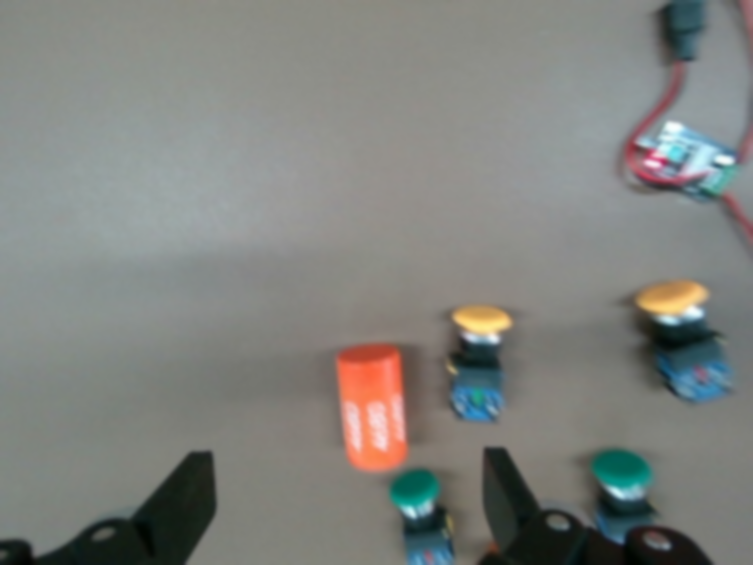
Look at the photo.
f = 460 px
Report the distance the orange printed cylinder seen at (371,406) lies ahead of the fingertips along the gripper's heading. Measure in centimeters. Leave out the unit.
15.2

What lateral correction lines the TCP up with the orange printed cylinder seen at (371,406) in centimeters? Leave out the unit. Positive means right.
0.4

